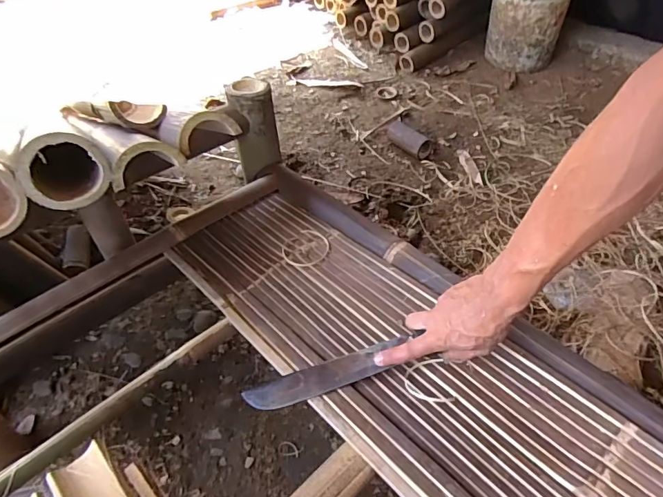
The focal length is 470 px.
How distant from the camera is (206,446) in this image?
2.856 ft

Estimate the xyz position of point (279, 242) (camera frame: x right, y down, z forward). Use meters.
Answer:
(-0.083, -0.009, 0.762)

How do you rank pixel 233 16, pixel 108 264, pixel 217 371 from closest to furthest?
pixel 108 264, pixel 217 371, pixel 233 16

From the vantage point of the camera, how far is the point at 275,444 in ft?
2.862

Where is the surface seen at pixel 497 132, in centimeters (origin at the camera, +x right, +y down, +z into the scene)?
(55.5, -38.6, 153.0)

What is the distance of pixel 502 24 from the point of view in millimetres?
1694

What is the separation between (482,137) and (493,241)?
1.694 ft

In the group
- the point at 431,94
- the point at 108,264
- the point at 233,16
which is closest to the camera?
the point at 108,264

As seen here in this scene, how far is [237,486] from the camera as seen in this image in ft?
2.715

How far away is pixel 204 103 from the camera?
1734 millimetres

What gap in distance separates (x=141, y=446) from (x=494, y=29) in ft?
5.691

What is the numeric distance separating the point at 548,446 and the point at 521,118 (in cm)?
133.0

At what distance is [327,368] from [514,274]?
0.251 meters

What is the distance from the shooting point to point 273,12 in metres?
2.383

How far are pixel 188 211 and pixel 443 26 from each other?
4.040 feet

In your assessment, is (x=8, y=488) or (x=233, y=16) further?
(x=233, y=16)

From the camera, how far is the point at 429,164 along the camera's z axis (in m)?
1.422

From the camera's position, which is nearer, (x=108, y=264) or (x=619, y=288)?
(x=108, y=264)

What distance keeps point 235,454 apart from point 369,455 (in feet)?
1.472

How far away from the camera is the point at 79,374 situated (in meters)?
0.985

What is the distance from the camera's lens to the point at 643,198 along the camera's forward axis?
0.344 m

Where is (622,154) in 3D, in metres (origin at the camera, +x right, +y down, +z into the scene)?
(0.212, -0.068, 0.329)

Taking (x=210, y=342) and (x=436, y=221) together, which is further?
(x=436, y=221)
